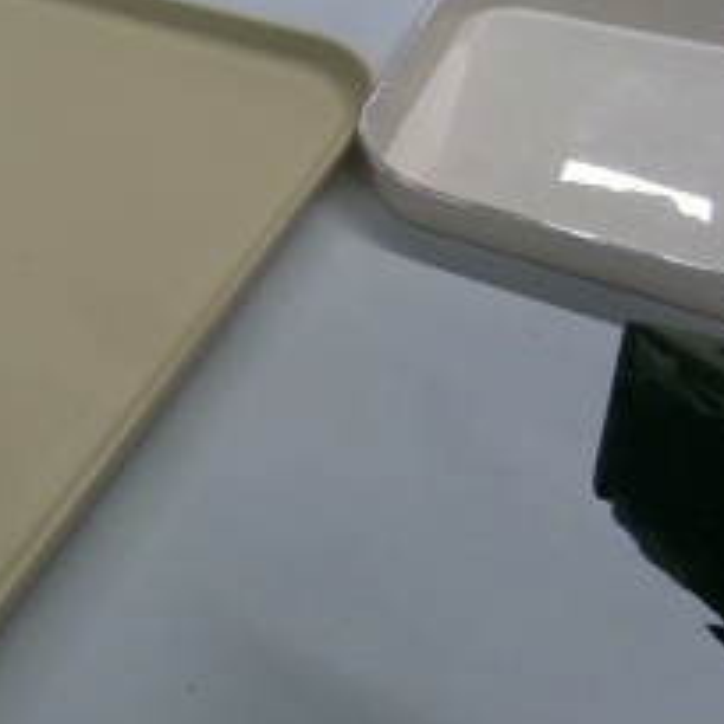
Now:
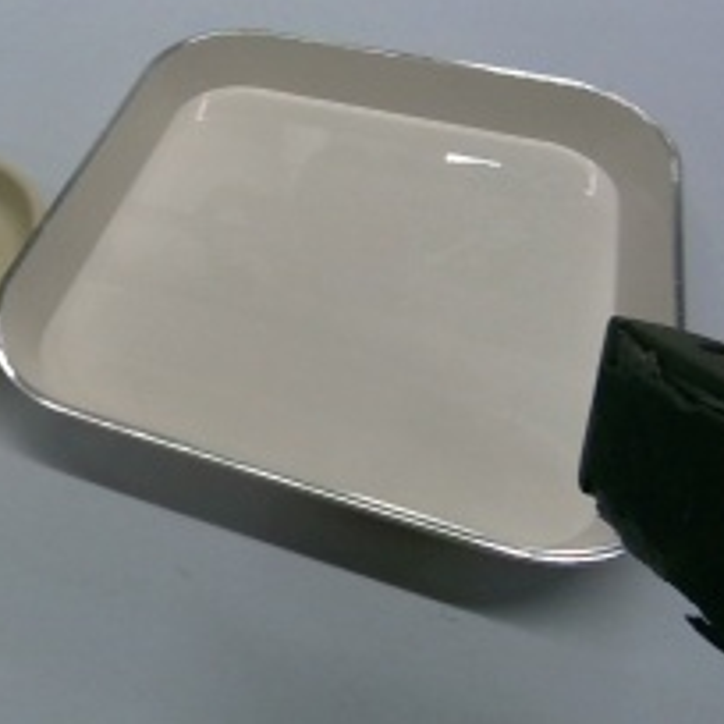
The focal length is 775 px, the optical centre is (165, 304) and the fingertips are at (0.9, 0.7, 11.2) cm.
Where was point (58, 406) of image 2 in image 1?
[416, 187]
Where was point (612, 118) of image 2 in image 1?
out of view
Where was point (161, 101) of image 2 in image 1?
[455, 11]
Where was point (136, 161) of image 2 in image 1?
[438, 54]
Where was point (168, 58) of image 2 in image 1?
out of view
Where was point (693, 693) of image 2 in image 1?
out of view
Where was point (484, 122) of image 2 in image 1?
out of view
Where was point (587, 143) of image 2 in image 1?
out of view
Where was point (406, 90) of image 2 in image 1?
[675, 14]
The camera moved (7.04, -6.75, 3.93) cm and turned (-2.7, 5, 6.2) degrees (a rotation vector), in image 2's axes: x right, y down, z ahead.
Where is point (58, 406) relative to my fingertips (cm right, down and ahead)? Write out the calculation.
Same point in image 1: (416, 187)
Lens distortion: small
Corrected for the turn = (416, 187) rotated by (2.7, -5, -6.2) degrees = (329, 130)
Parallax in y = 130 - 406 = -276 px
Pixels from centre = 130 - 304 = -174 px
Depth = (focal length · move down - pixels from centre · move ahead) / parallax = (775 · (-6.75) - (-174) · 3.93) / (-276) = (-5231.25 - (-683.82)) / (-276) = -4547.43 / (-276) = 16.5 cm
Right of the camera = (x - centre x) · depth / focal length = (58 - 165) · 16.5 / 775 = -2.3 cm
Down from the camera = (y - centre y) · depth / focal length = (406 - 304) · 16.5 / 775 = 2.2 cm
Offset = (right, down, depth) - fingertips = (-2.3, 2.2, 16.5) - (0.9, 0.7, 11.2) = (-3.2, 1.5, 5.3) cm
Between the fingers? no
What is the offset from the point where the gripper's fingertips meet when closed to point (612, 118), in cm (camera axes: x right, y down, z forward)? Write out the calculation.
Same point in image 1: out of view, so can't triangulate
Depth ≈ 22.4 cm
Right of the camera = (x - centre x) · depth / focal length = (612 - 165) · 22.4 / 775 = 12.9 cm
Down from the camera = (y - centre y) · depth / focal length = (118 - 304) · 22.4 / 775 = -5.4 cm
Offset = (right, down, depth) - fingertips = (12.9, -5.4, 22.4) - (0.9, 0.7, 11.2) = (12.0, -6.1, 11.2) cm
Between the fingers? no
